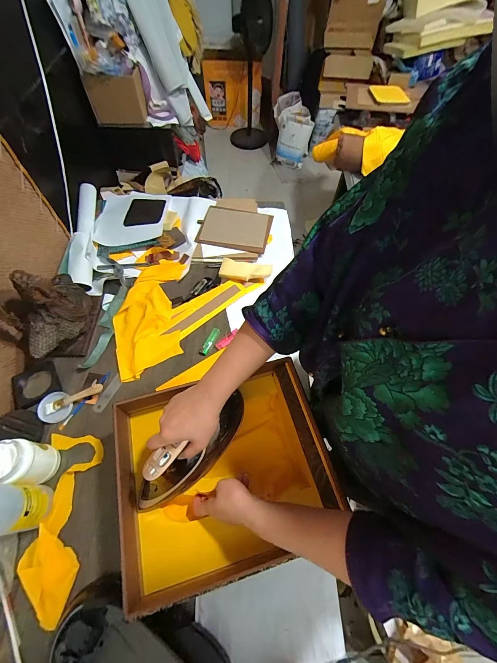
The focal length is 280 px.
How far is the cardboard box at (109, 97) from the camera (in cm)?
111.3
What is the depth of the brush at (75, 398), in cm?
66.0
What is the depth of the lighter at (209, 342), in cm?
75.7
